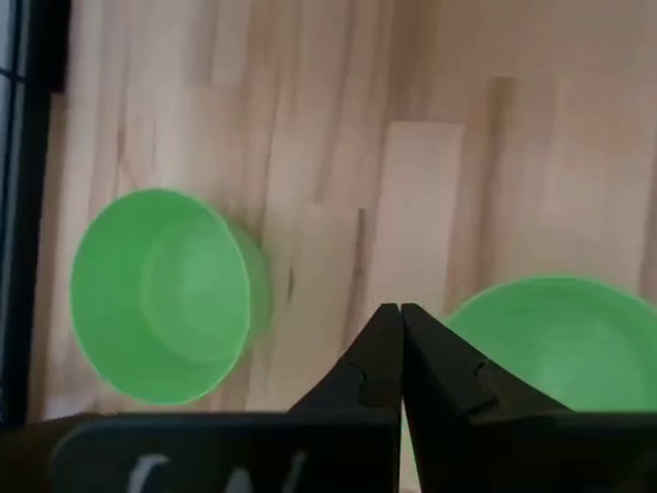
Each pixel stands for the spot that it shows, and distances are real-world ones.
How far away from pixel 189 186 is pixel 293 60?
0.103 m

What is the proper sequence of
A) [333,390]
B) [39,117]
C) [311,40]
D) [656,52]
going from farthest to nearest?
[39,117]
[311,40]
[656,52]
[333,390]

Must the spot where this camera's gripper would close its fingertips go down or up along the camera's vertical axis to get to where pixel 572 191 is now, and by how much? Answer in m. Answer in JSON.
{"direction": "up", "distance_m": 0.048}

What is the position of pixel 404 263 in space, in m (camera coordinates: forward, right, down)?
(0.245, 0.043, 0.010)

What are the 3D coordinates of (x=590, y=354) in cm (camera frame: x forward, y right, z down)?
(20.9, 13.0, 5.3)

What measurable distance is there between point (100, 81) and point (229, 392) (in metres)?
0.229

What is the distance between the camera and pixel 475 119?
0.760ft

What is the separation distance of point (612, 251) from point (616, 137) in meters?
0.056

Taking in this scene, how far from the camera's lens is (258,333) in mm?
265

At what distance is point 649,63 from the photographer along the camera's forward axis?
20.3cm

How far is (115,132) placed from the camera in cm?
31.3

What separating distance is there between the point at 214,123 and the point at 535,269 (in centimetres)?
21.0

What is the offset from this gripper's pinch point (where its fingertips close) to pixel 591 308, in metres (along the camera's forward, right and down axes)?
(0.096, 0.109, 0.010)

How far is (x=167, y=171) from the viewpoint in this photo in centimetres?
29.9

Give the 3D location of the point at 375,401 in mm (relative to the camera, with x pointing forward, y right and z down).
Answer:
(60, 7, 21)

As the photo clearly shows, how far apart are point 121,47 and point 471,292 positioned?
0.281 metres

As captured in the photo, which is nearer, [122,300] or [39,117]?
[122,300]

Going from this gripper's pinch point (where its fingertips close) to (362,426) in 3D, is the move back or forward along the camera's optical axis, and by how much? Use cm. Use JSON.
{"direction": "back", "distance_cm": 7.4}

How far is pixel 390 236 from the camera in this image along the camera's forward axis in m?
0.248

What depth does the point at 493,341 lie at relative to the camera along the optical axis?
8.86 inches

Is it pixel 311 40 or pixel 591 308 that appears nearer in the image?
pixel 591 308

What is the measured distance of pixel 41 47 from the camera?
1.053 feet

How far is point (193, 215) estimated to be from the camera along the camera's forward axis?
285 millimetres

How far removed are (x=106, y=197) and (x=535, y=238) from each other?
278 millimetres

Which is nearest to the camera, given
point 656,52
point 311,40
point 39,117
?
point 656,52

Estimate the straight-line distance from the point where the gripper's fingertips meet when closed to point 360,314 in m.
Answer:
0.147
